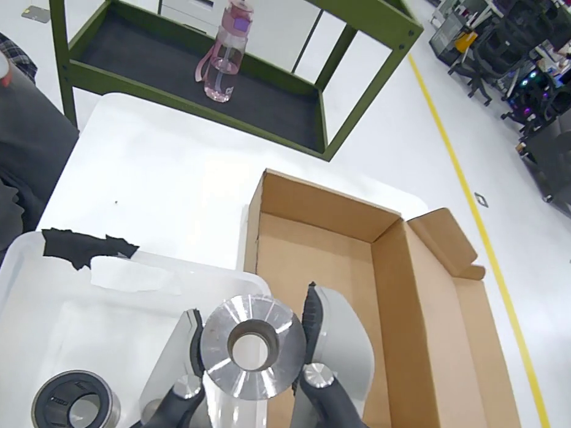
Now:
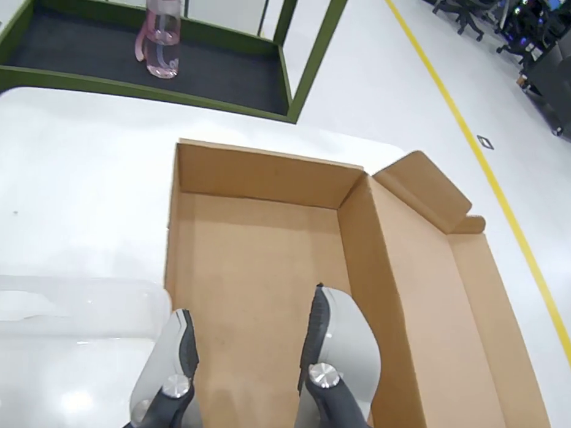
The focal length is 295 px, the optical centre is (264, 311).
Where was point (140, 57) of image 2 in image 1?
[198, 78]
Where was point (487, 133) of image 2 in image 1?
[484, 192]
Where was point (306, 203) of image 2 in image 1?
[349, 234]
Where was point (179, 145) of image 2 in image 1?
[266, 174]
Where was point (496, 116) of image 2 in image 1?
[494, 177]
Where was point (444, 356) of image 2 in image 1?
[451, 372]
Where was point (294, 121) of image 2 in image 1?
[328, 159]
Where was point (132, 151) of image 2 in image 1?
[213, 168]
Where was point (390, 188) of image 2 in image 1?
[418, 233]
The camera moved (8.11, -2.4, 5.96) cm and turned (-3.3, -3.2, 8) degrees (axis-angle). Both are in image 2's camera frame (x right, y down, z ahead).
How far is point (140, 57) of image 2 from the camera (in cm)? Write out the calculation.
Match in image 1: (198, 78)
Lens distortion: too large to triangulate
Depth ≈ 69.8 cm
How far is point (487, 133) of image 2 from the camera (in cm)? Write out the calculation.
Match in image 1: (484, 192)
Lens distortion: too large to triangulate
Depth ≈ 192.0 cm
